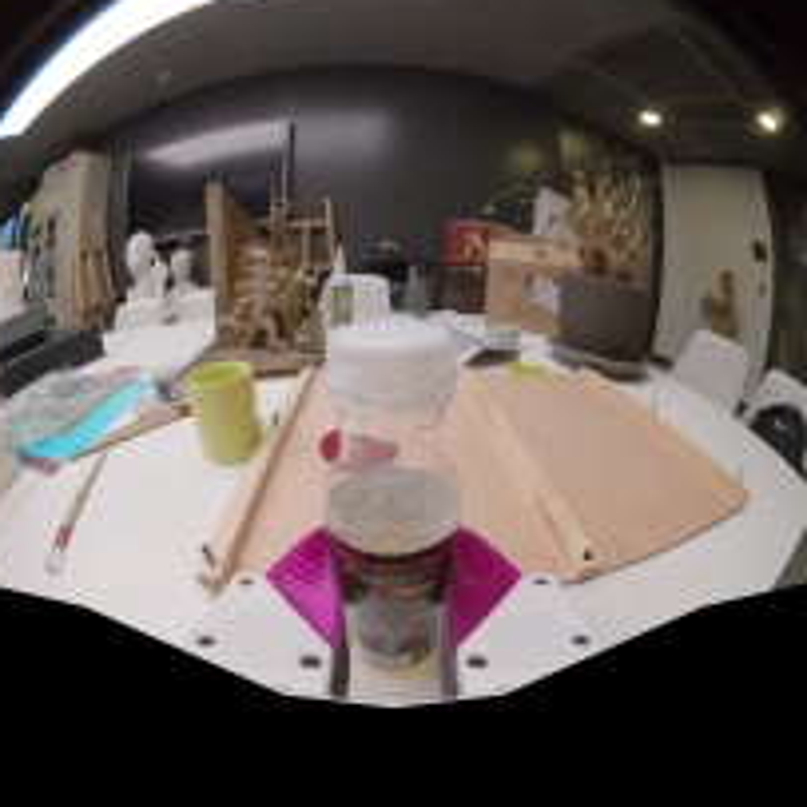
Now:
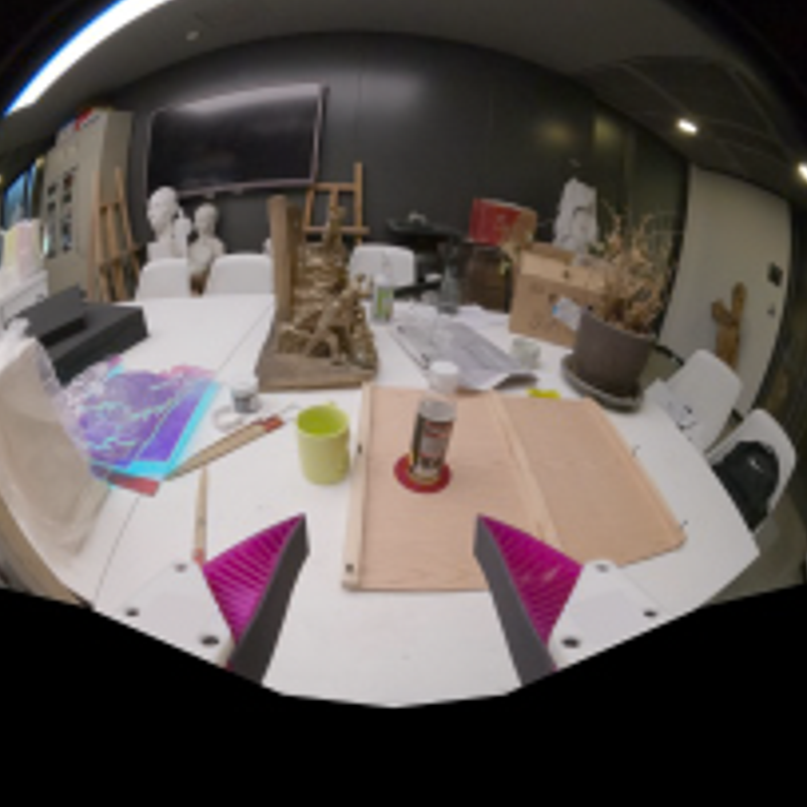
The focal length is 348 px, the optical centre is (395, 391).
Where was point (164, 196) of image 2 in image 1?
[141, 240]
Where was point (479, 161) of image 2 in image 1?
[448, 185]
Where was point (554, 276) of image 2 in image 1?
[526, 257]
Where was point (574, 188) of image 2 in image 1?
[546, 198]
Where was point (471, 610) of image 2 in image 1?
hidden
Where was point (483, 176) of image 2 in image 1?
[453, 201]
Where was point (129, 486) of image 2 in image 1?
[35, 466]
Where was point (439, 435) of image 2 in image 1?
hidden
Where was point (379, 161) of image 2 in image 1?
[349, 195]
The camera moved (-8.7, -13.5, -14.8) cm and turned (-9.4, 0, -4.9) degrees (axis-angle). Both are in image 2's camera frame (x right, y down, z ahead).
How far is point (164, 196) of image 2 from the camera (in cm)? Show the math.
Same point in image 1: (141, 240)
Lens distortion: too large to triangulate
Estimated depth: about 177.0 cm
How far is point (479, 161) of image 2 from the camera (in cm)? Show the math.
Same point in image 1: (448, 185)
Lens distortion: too large to triangulate
Estimated depth: about 218.6 cm
